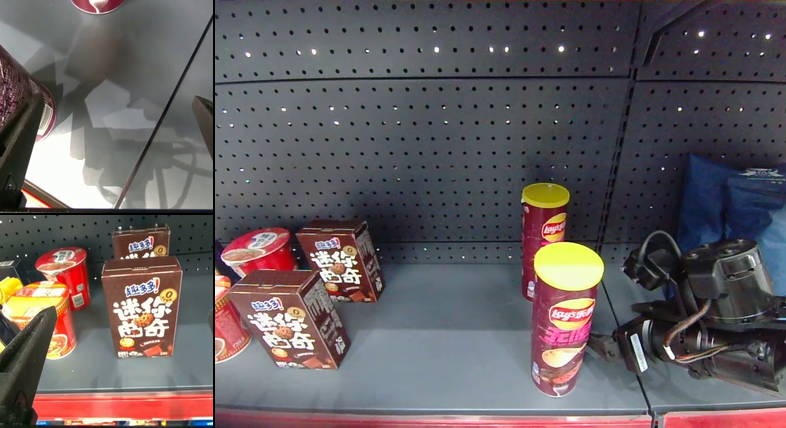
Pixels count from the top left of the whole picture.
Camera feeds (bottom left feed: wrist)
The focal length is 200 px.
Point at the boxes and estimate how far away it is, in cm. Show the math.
Position in the image: (142, 307)
Edges: (107, 308), (178, 305)
Span in the image = sqrt((178 - 107)**2 + (308 - 305)**2) = 71 px
Physical span ~ 8.8 cm
Depth = focal length * physical span / span in the image = 200 * 8.8 / 71 = 24.8 cm
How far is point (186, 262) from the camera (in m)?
0.453
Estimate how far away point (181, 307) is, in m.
0.397
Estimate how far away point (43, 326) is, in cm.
10.4
